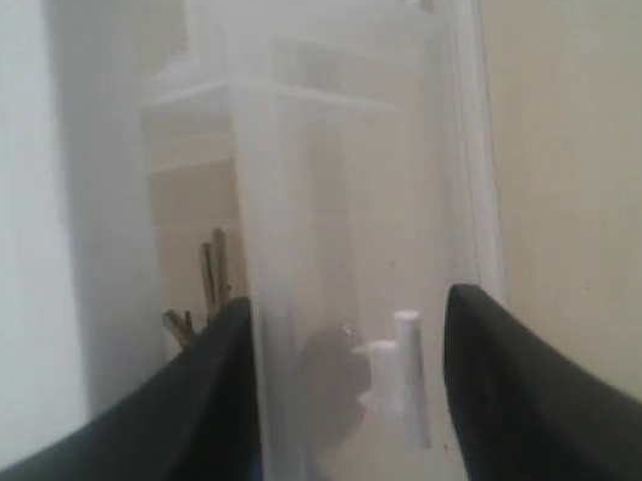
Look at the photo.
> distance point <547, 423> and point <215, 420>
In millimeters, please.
48 millimetres
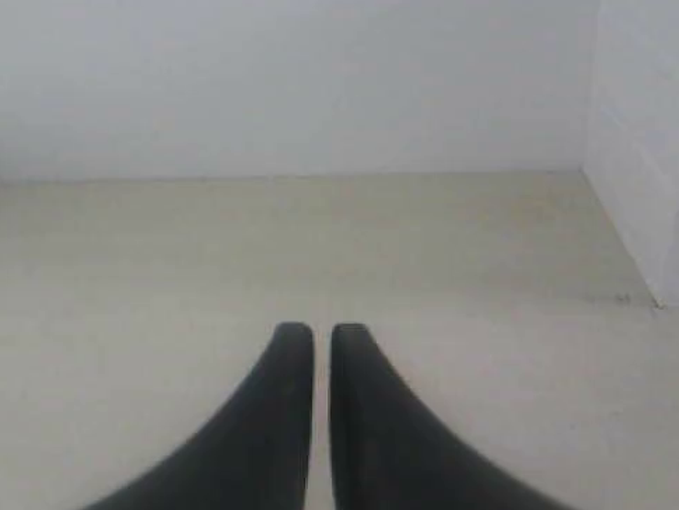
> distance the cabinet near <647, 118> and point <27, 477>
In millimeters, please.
449 millimetres
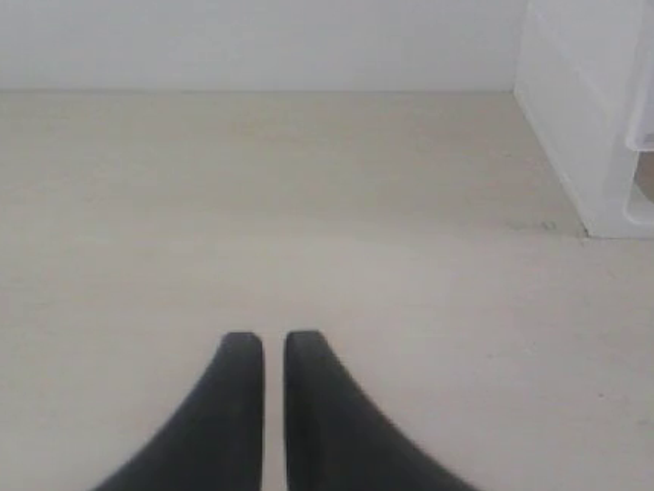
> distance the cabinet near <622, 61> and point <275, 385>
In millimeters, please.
393 millimetres
